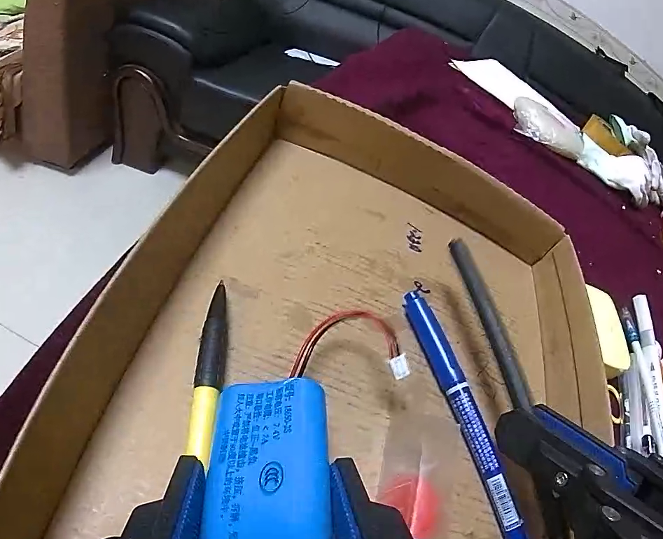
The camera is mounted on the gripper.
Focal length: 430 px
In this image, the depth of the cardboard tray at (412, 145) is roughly 254 millimetres.
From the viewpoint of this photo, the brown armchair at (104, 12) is 957 millimetres away.
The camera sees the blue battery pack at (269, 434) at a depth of 112 millimetres.
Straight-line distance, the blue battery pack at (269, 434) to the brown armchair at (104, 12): 1317 millimetres.
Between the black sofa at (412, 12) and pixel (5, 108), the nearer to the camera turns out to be pixel (5, 108).
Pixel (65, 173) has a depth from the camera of 1243 millimetres.
